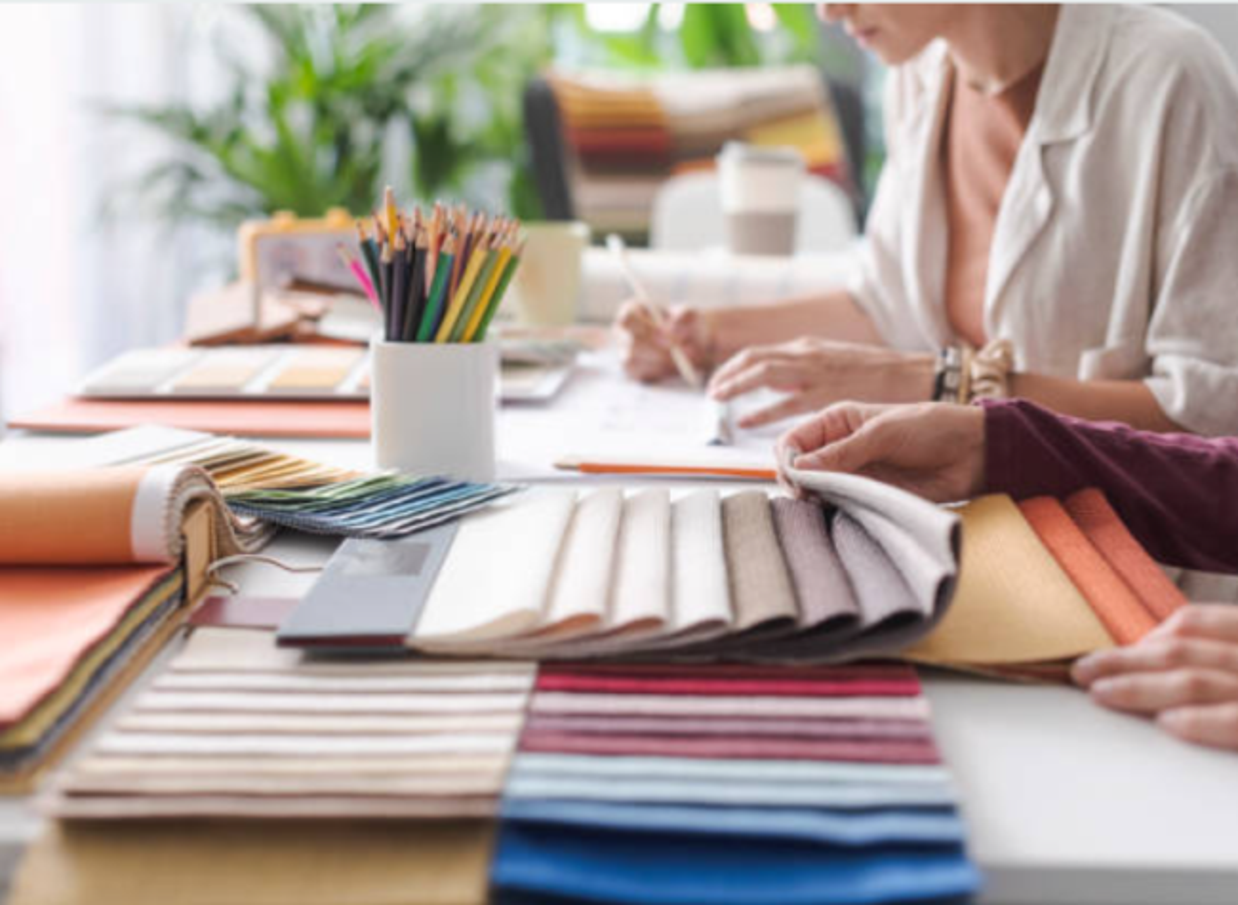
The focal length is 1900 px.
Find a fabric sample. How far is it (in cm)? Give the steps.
Pixel: (745, 822)
Opposite edges: (501, 814), (962, 829)
Span in the image = √((962 - 501)² + (829 - 814)²) = 461 px
True span ≈ 20.0 cm
Depth = focal length · true span / span in the image = 1900 · 20.0 / 461 = 82.4 cm
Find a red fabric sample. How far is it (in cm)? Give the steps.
Pixel: (734, 749)
Opposite edges: (520, 742), (939, 757)
Span in the image = √((939 - 520)² + (757 - 742)²) = 419 px
True span ≈ 19.4 cm
Depth = focal length · true span / span in the image = 1900 · 19.4 / 419 = 88.0 cm
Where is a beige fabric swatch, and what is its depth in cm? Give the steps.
Pixel: (301, 766)
Opposite edges: (73, 766), (503, 766)
Span in the image = 503 - 73 = 430 px
True span ≈ 19.3 cm
Depth = focal length · true span / span in the image = 1900 · 19.3 / 430 = 85.3 cm
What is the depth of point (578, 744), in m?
0.877
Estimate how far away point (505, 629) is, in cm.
97.4
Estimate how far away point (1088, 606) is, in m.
1.026
